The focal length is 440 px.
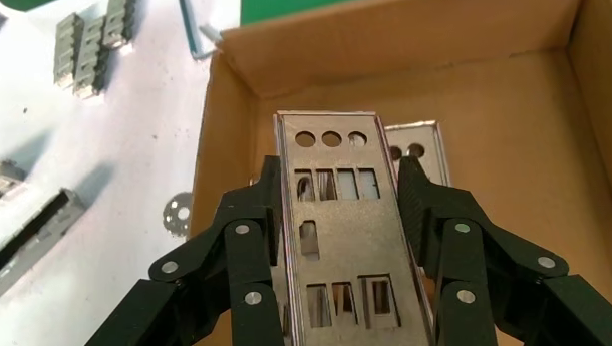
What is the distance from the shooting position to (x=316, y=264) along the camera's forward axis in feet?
0.465

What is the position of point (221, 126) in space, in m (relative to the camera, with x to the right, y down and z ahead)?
(-0.045, -0.025, 0.231)

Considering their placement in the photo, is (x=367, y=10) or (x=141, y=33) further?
(x=141, y=33)

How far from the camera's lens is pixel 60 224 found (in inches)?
17.54

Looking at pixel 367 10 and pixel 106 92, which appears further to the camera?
pixel 106 92

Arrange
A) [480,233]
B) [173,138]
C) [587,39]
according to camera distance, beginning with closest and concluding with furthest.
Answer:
[480,233], [587,39], [173,138]

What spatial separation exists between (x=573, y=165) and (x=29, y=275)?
1.588 ft

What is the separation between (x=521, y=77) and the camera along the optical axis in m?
0.220

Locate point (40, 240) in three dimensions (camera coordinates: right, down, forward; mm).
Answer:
(-266, 67, 441)

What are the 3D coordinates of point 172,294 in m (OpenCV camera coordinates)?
(-0.031, 0.028, 0.101)

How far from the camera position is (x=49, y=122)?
0.533 m

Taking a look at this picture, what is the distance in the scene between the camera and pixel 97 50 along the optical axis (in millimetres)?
528

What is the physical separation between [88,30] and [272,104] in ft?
1.360

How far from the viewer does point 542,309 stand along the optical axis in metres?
0.103

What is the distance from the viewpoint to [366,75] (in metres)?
0.243

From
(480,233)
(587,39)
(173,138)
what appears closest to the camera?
(480,233)

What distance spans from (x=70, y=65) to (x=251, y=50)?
1.327 feet

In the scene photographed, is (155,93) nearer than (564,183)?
No

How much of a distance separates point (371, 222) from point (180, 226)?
294mm

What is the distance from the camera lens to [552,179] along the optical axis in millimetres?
197

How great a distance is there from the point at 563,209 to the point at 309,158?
117 mm

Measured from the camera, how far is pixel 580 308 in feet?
0.305

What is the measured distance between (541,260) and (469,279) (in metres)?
0.023
